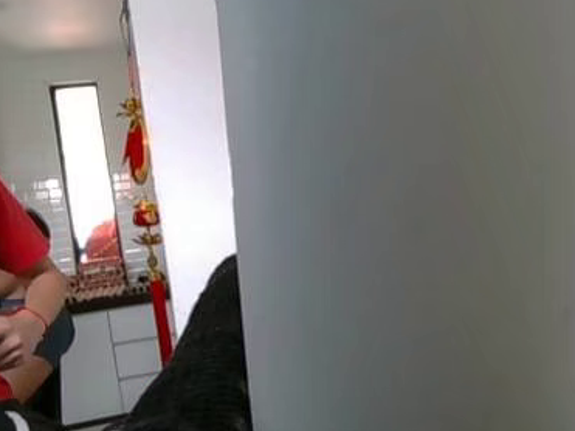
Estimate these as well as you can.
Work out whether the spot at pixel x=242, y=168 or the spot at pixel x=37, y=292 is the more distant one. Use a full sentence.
Comparing the spot at pixel x=37, y=292 and the spot at pixel x=242, y=168, the more distant object is the spot at pixel x=37, y=292.
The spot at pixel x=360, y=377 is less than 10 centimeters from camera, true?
Yes.
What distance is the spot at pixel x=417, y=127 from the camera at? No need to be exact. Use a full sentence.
The spot at pixel x=417, y=127 appears at a camera distance of 6 centimeters.
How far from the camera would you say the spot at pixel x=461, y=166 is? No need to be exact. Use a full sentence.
From the lens, the spot at pixel x=461, y=166 is about 6 centimeters away.
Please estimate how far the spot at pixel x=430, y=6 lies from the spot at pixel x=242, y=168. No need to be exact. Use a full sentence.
A straight line from the spot at pixel x=430, y=6 to the spot at pixel x=242, y=168 would be 2 centimeters long.
